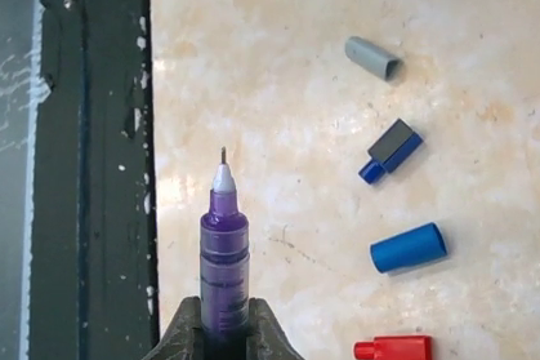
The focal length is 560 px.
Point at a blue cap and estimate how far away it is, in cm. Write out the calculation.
Location: (414, 248)
Opposite edges: (374, 261), (442, 238)
Size in the image = sqrt((442 - 374)^2 + (261 - 238)^2) = 72 px
Physical size: about 3.2 cm
Distance = focal length * physical size / size in the image = 560 * 3.2 / 72 = 24.9 cm
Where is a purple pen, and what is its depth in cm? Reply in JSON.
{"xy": [223, 225], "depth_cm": 10.9}
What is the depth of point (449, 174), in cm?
26.1
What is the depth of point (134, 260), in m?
0.36
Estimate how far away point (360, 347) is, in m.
0.26
